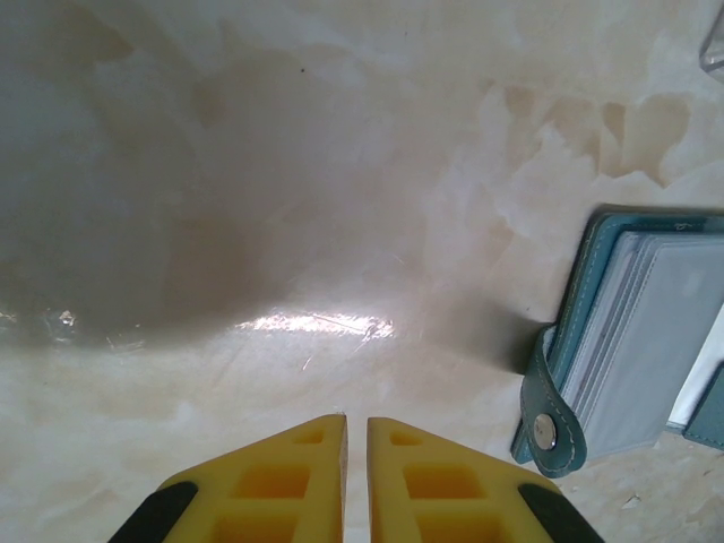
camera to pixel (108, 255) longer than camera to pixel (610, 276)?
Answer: no
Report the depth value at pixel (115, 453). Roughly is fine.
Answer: approximately 11 cm
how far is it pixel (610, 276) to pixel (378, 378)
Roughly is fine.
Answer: approximately 8 cm
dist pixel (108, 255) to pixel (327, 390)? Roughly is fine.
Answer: approximately 7 cm
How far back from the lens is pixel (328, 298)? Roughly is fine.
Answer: approximately 12 cm
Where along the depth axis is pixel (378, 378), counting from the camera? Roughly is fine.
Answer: approximately 14 cm
